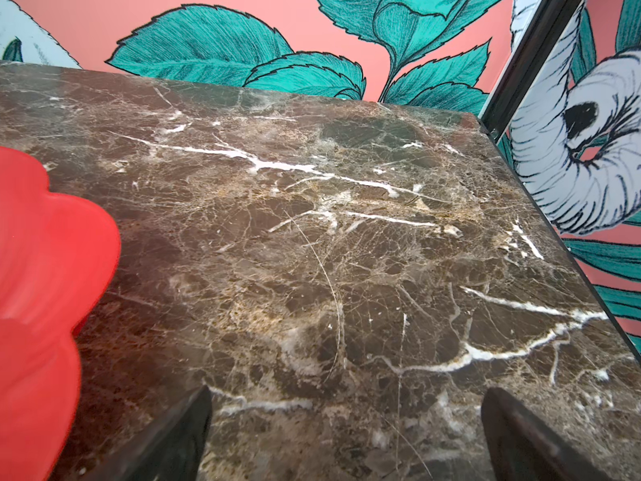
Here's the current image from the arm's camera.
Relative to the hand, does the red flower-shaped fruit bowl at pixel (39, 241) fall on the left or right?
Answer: left
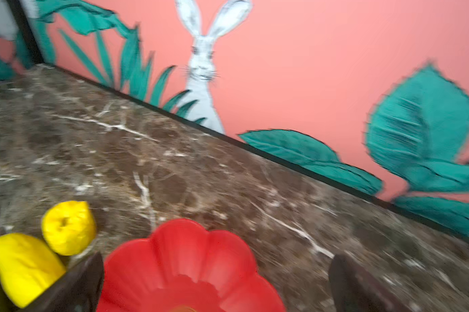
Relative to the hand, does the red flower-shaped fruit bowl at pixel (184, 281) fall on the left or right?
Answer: left
